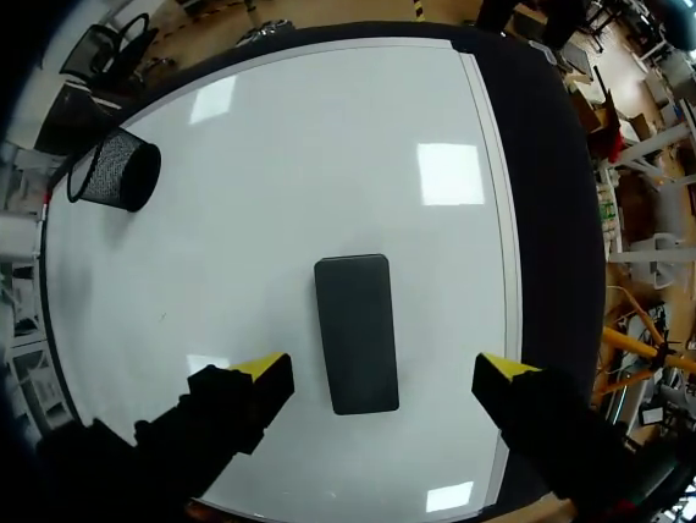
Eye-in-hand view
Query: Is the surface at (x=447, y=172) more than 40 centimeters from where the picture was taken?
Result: No.
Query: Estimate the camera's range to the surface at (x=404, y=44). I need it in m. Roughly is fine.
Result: Somewhere near 0.20 meters.
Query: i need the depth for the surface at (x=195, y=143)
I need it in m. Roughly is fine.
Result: That's 0.21 meters.
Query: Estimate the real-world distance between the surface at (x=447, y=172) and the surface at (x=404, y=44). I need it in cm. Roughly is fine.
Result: Close to 16 centimeters.
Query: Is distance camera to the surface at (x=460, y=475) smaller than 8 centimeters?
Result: No.
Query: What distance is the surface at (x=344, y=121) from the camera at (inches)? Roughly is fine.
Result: 8 inches.
